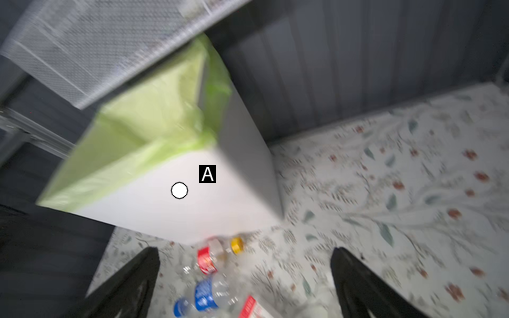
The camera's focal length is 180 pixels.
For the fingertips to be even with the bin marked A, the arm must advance 0.138 m.
